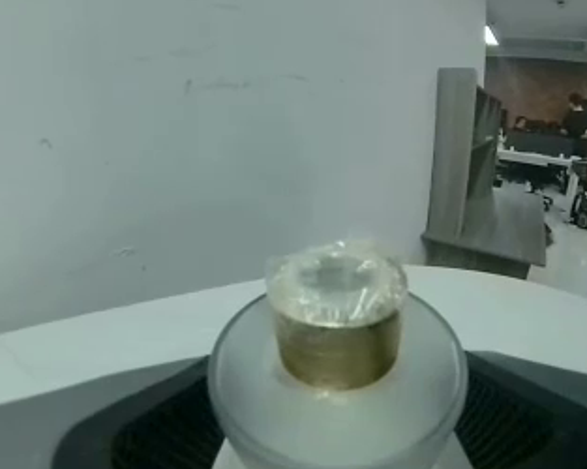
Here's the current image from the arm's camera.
distance camera to the spot at pixel <274, 231> ... 46.3 cm
estimated depth of the spot at pixel <413, 239> ... 96.6 cm
range to the spot at pixel <119, 269> ... 30.5 cm
camera proximity the spot at pixel <544, 175> vs the spot at pixel <152, 325> ... the spot at pixel <152, 325>
point-to-point distance the spot at pixel <544, 175>–the spot at pixel <274, 231> ... 477.6 cm
line length the spot at pixel <524, 68> to the spot at pixel <413, 239> ... 628.8 cm
